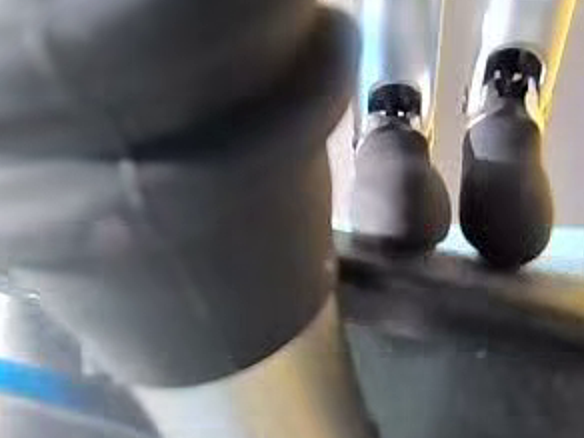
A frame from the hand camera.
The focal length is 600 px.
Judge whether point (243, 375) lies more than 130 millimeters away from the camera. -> Nope
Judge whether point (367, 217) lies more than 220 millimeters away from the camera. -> Nope
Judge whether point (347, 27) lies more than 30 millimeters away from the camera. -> Yep
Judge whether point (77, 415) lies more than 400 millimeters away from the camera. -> Nope
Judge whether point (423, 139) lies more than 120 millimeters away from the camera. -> Yep
